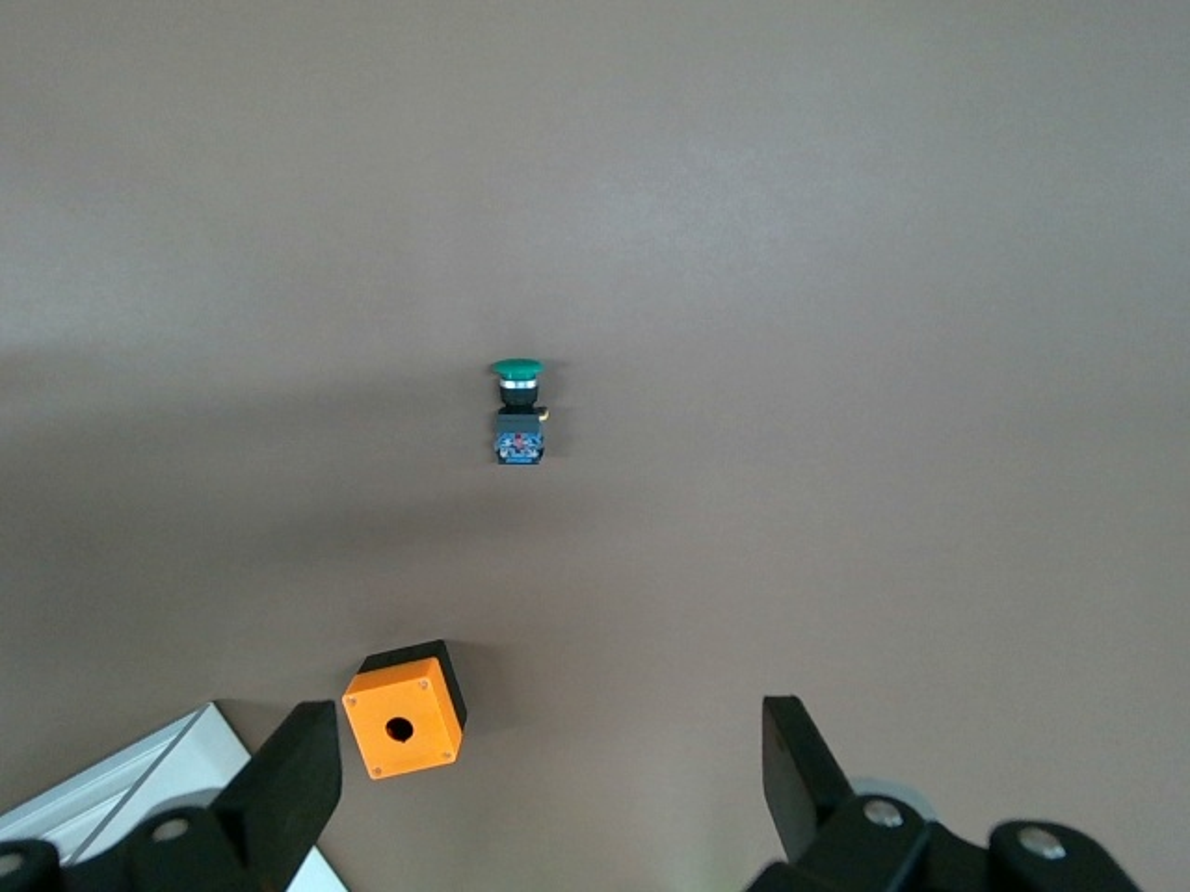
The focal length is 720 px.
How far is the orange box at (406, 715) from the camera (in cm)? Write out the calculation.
Physical size: about 9.8 cm
Edges: (390, 650), (419, 767)
Size in pixels = sqrt((419 - 390)^2 + (767 - 650)^2) = 121 px
Depth = focal length * physical size / size in pixels = 720 * 9.8 / 121 = 58.3 cm
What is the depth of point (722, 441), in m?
0.583
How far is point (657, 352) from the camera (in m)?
0.565
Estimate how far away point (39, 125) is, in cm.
51.9
